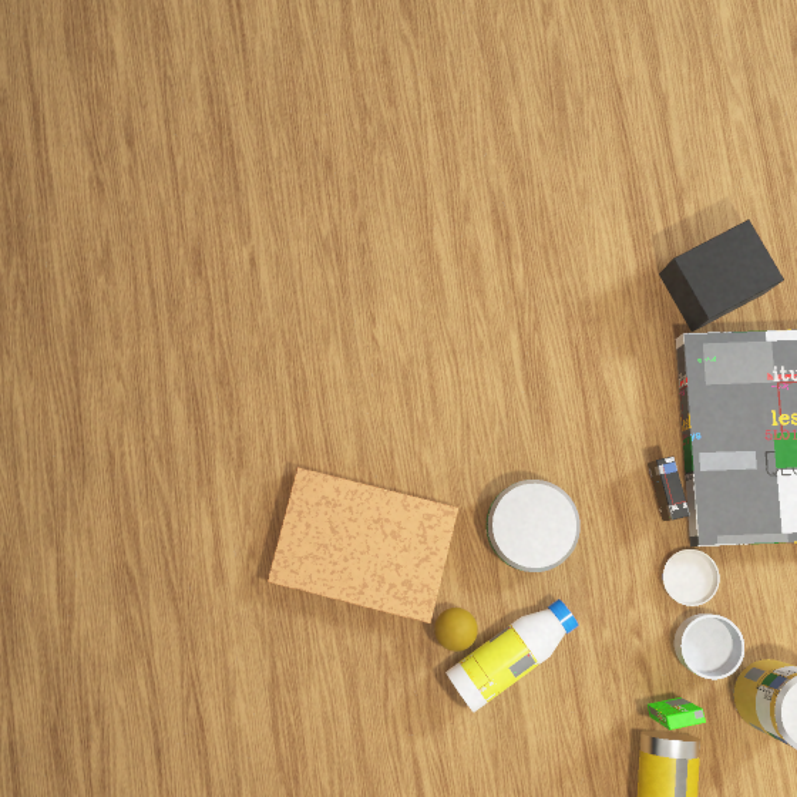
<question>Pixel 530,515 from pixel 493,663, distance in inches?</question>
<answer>5</answer>
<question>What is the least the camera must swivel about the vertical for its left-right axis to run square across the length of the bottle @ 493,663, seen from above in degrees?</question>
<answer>56</answer>
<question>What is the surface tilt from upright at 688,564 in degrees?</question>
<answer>90</answer>
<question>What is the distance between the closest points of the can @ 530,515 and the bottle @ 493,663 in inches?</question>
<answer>1</answer>
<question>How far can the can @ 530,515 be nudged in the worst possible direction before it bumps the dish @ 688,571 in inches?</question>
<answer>3</answer>
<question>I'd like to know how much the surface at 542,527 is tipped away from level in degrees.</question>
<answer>0</answer>
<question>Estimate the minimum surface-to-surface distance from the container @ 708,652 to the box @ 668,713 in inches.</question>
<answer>1</answer>
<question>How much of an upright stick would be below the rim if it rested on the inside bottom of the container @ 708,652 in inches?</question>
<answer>1</answer>
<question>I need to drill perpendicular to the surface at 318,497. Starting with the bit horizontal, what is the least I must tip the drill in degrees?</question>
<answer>90</answer>
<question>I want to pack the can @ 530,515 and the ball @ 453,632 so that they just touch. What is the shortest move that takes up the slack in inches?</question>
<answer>2</answer>
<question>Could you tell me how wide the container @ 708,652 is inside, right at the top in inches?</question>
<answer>2</answer>
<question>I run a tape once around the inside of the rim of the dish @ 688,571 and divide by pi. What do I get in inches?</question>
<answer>2</answer>
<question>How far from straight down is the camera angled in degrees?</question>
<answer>8</answer>
